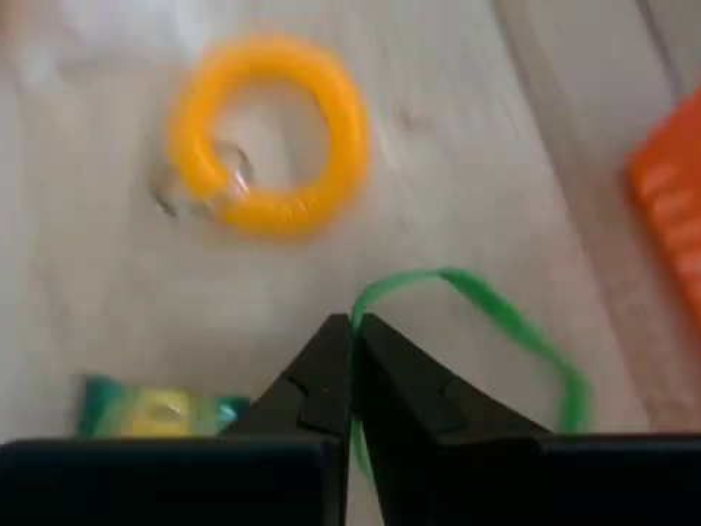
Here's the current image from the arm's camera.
depth of point column 244, row 309
Answer in centimetres.
Answer:
11.5 cm.
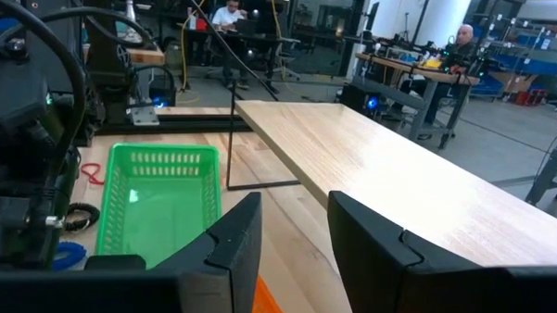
depth of point column 523, row 64
Answer in centimetres.
Answer:
457.5 cm.
